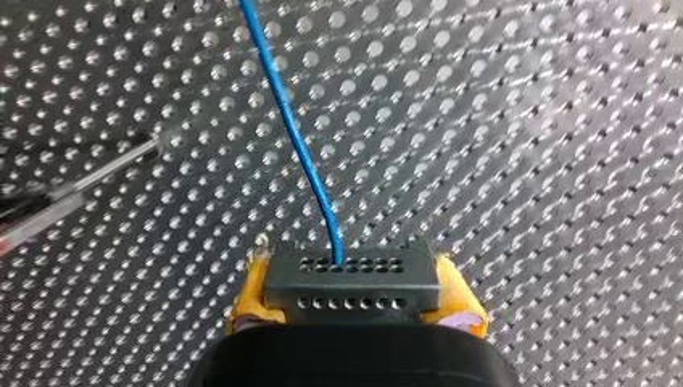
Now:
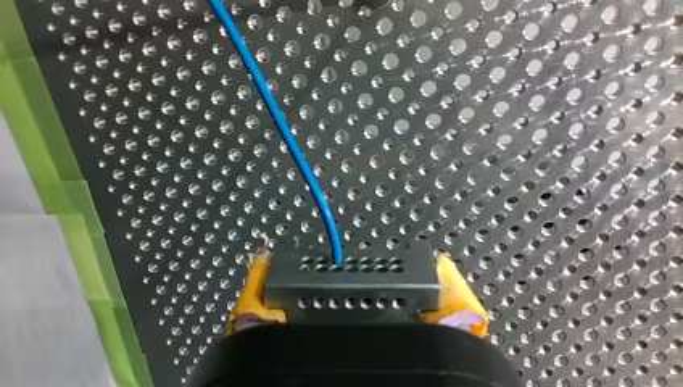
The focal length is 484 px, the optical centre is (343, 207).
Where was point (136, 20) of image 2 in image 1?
out of view
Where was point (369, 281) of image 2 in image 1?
moved
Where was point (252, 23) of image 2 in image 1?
[46, 156]
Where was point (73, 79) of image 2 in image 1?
out of view
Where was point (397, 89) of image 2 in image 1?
[178, 218]
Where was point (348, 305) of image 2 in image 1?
moved
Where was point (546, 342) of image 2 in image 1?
out of view
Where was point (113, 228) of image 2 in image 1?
out of view
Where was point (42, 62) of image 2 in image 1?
out of view
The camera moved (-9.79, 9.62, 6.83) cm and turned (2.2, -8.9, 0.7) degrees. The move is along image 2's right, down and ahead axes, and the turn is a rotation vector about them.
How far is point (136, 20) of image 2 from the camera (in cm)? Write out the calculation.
Same point in image 1: out of view, so can't triangulate
Depth by eye ≈ 32.4 cm
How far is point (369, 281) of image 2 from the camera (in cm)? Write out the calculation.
Same point in image 1: it moved, so can't triangulate
Depth by eye ≈ 11.4 cm
